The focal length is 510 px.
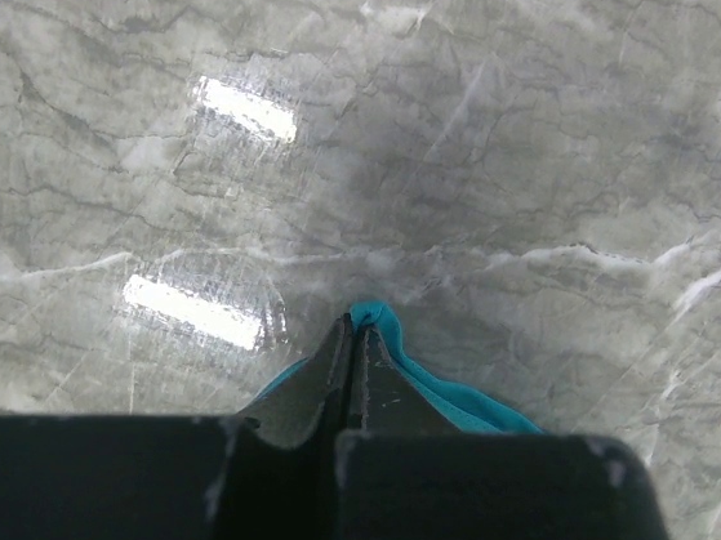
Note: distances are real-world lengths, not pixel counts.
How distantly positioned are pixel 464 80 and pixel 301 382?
3.65 inches

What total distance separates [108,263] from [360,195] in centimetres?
7.5

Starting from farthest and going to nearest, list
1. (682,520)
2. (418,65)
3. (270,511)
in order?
(682,520) > (418,65) > (270,511)

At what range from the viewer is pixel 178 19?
13.2cm

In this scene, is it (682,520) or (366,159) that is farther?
(682,520)

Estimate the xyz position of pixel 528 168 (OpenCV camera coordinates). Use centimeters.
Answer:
(4.8, -2.9, 14.3)

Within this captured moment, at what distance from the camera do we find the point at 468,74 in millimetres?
136

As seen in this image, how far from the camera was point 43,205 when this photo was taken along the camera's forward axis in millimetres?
142

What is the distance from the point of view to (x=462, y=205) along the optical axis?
14.5 cm

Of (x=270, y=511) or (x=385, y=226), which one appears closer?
(x=270, y=511)

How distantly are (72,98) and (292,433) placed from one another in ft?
0.38

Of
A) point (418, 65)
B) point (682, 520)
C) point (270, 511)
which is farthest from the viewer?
point (682, 520)

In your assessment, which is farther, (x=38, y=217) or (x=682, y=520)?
(x=682, y=520)

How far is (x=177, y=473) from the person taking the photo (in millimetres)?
32

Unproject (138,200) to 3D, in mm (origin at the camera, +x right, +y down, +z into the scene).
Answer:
(-62, -19, 142)

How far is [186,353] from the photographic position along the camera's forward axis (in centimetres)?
15.4

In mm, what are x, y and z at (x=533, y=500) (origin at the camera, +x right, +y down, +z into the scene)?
(11, 14, 30)

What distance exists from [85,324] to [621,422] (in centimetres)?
17.2

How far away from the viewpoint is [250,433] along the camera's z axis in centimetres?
4.0

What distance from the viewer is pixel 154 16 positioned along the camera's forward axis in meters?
0.13

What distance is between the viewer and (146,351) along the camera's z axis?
0.15 meters

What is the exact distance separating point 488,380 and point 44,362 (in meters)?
0.14

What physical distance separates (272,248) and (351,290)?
1.03 inches
